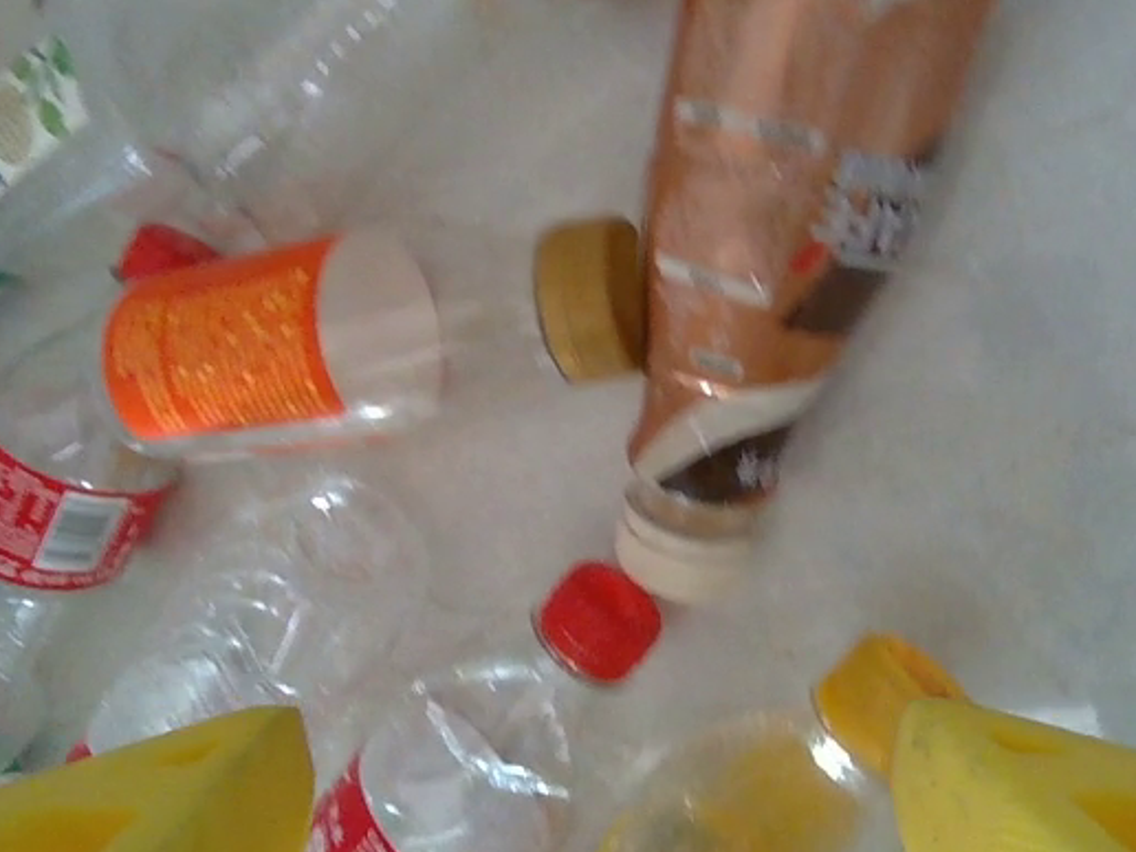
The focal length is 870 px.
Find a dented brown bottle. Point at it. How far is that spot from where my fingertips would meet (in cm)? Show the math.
Where the fingertips would meet: pixel (598, 747), depth ≈ 9.3 cm
Dented brown bottle: pixel (791, 177), depth ≈ 16.1 cm
Ahead = object depth - fingertip depth = 16.1 - 9.3 = 6.8 cm
Right of the fingertips ≈ 3.7 cm
Down from the fingertips ≈ -8.1 cm
Distance = √(ahead² + right² + down²) = √(6.8² + 3.7² + (-8.1)²) = 11.2 cm
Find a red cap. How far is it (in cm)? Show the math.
Location: (599, 619)
Opposite edges: (555, 586), (643, 662)
Apparent size = √((643 - 555)² + (662 - 586)²) = 116 px
Real size ≈ 3.0 cm
Distance from the camera = focal length × real size / apparent size = 870 × 3.0 / 116 = 22.5 cm
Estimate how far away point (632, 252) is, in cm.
19.9
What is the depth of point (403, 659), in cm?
28.4
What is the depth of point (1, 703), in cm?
34.1
